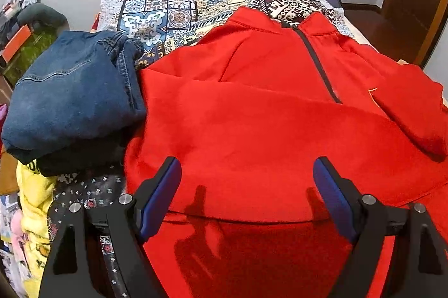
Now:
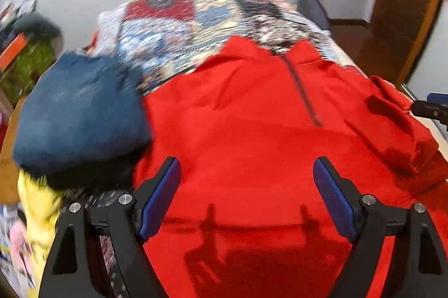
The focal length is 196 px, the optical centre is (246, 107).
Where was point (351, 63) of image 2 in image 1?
[367, 43]
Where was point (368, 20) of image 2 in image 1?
[380, 6]
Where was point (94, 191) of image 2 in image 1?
[87, 174]
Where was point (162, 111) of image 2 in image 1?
[159, 85]
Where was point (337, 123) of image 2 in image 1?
[357, 101]
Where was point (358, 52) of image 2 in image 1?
[371, 36]
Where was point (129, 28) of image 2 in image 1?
[132, 7]
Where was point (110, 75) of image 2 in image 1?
[103, 49]
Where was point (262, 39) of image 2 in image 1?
[272, 14]
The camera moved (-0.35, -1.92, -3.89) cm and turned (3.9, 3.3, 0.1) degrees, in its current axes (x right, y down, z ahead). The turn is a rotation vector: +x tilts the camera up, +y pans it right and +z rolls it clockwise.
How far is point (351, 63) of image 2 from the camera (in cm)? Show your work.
Match in image 1: (367, 43)
Lens distortion: too large to triangulate
Estimated depth ≈ 55.6 cm
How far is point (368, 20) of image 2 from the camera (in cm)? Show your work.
Match in image 1: (380, 6)
Lens distortion: too large to triangulate
Estimated depth ≈ 174.4 cm
